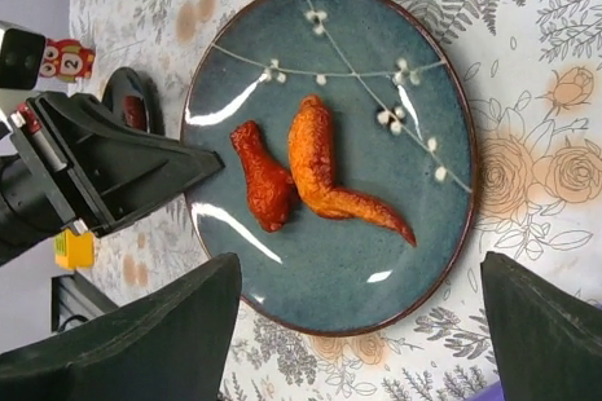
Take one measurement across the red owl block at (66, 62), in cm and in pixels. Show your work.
Physical size ~ 5.2 cm
Edge pixels: (64, 79), (71, 39)
Apparent size = sqrt((71 - 64)**2 + (79 - 39)**2) = 41 px
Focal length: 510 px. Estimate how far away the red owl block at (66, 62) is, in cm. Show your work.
Distance = focal length * physical size / apparent size = 510 * 5.2 / 41 = 64.7 cm
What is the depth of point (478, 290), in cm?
27.1
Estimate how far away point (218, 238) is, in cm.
37.2
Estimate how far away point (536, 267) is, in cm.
24.7
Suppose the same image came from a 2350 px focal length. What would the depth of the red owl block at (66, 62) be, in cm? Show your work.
Distance = focal length * physical size / apparent size = 2350 * 5.2 / 41 = 298.0 cm
